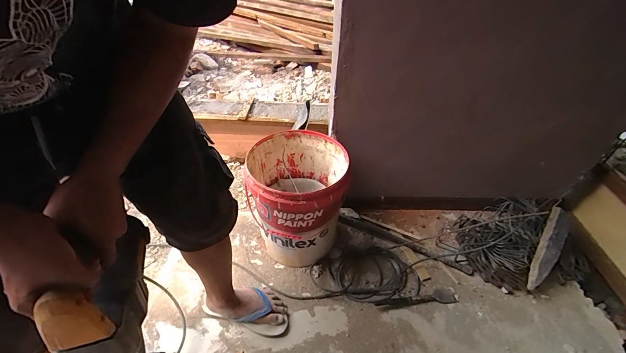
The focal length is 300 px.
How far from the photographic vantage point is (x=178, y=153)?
1.633 ft

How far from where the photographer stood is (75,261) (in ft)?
1.05

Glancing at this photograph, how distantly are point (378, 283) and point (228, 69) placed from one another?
1.88 metres

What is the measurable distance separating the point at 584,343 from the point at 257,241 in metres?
1.08

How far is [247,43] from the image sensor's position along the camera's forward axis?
8.045 feet

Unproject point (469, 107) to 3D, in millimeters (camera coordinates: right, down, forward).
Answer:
(504, -220, 957)

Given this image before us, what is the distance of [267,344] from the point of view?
2.794ft

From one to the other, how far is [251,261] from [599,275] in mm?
1371

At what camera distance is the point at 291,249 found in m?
0.96

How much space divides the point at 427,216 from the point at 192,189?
1021 millimetres

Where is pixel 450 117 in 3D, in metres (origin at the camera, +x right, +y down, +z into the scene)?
(0.480, -0.207, 1.041)

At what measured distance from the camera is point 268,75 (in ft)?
6.97

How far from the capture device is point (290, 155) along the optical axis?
1064 millimetres

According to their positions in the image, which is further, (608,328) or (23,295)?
(608,328)

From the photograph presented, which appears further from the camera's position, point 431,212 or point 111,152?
point 431,212

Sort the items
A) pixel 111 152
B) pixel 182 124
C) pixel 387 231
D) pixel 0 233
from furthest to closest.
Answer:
pixel 387 231 > pixel 182 124 > pixel 111 152 > pixel 0 233

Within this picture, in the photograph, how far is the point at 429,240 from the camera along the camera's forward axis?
1.14 metres

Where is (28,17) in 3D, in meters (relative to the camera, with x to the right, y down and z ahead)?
(-0.173, -0.097, 0.181)

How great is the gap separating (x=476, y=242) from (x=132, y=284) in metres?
1.10

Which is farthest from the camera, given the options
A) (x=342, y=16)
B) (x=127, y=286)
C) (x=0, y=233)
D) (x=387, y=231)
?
(x=387, y=231)

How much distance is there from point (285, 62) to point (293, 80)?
261mm

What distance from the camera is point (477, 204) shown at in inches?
48.43

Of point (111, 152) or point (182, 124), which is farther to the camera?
point (182, 124)
